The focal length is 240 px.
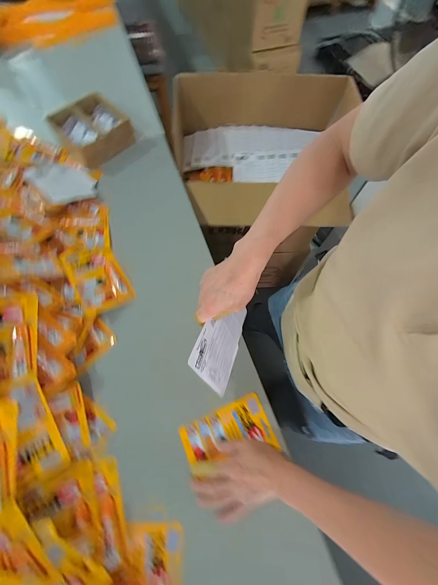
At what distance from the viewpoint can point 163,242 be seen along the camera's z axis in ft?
2.348

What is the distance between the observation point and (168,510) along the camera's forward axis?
435 millimetres

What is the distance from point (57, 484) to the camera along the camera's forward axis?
40.5 cm

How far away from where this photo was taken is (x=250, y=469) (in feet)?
1.330

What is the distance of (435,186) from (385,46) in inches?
98.13

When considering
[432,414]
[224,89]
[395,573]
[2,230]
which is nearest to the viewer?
[432,414]

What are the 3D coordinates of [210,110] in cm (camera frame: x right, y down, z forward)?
(-2.8, -58.9, 78.4)

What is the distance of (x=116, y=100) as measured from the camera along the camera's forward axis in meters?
1.123

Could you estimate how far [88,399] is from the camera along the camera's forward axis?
1.554 feet

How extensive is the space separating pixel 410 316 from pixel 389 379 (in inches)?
2.96

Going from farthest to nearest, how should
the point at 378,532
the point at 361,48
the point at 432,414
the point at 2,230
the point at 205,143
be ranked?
the point at 361,48, the point at 205,143, the point at 2,230, the point at 378,532, the point at 432,414

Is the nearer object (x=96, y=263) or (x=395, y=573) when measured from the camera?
(x=395, y=573)

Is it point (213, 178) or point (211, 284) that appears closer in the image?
point (211, 284)

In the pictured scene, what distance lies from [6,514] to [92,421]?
0.149 m

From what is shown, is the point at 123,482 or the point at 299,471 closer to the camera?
the point at 299,471

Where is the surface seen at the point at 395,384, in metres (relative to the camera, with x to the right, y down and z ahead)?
(0.166, 0.086, 0.228)

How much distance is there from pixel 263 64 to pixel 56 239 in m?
1.793

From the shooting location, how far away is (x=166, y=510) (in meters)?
0.434

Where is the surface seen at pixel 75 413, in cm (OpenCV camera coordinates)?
(-26.4, 22.3, 44.6)

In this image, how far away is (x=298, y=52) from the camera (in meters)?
1.673

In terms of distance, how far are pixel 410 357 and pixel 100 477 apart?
504 millimetres

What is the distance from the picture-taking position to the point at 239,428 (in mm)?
459

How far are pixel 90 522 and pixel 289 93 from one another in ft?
3.676
